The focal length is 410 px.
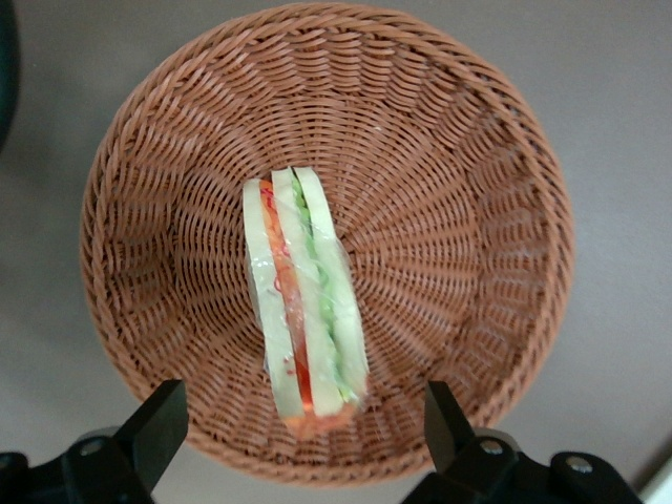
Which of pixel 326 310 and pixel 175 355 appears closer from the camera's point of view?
pixel 326 310

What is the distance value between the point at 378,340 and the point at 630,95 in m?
0.239

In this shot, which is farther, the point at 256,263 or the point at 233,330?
the point at 233,330

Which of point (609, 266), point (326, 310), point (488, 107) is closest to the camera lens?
point (326, 310)

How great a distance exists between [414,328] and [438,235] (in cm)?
6.8

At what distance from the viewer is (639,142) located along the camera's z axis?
27.8 cm

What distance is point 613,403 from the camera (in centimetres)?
31.0

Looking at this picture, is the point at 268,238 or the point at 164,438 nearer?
the point at 164,438

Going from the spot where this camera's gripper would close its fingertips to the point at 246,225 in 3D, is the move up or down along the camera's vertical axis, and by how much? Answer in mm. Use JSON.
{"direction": "up", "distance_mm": 71}

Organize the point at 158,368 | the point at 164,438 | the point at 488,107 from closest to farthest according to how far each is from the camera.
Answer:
the point at 164,438 → the point at 488,107 → the point at 158,368

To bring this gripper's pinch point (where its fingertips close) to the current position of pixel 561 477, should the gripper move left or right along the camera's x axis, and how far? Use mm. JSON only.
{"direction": "right", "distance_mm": 63}

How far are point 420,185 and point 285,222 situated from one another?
95 mm

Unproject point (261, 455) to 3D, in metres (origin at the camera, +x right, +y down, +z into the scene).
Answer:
(-0.051, 0.132, 0.271)

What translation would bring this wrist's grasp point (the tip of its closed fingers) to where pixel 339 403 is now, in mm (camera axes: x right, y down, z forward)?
(13, 13, 18)

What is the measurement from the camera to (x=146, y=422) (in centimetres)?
11.8

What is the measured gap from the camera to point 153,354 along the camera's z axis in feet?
0.886

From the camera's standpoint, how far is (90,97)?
0.919 feet

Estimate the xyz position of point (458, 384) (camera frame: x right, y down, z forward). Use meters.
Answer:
(0.081, 0.086, 0.274)

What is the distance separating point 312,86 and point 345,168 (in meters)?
0.056

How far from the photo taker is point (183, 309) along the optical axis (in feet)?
0.962

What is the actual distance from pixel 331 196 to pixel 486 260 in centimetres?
11.4

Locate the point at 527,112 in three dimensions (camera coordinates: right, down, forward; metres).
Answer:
(0.104, -0.080, 0.223)

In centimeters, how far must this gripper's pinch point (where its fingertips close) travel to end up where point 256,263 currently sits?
8.4

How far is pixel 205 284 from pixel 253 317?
4.2 cm

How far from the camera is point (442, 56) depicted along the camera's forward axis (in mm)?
219

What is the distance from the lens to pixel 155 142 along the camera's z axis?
24.5 centimetres

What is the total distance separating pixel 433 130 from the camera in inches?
10.48
